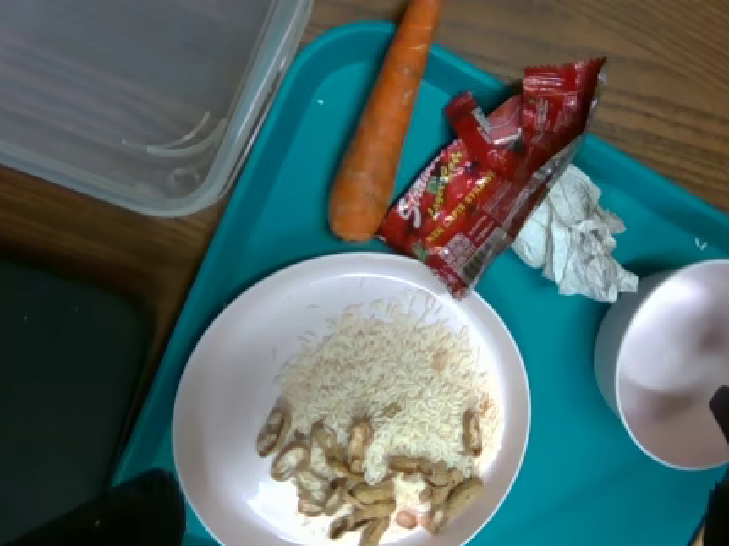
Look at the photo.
Are the gripper fingertips closer than 0.53 m to the white plate at (x=229, y=391)? Write 1 for yes and 0 for no.
1
Are the gripper fingertips closer than 0.09 m to the red snack wrapper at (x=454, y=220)? Write 1 for yes and 0 for no.
0
Are the gripper fingertips closer than 0.2 m to the teal tray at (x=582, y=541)? Write 1 for yes and 0 for no.
0
Are the gripper fingertips closer than 0.31 m to the carrot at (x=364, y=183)? Write 1 for yes and 0 for no.
1
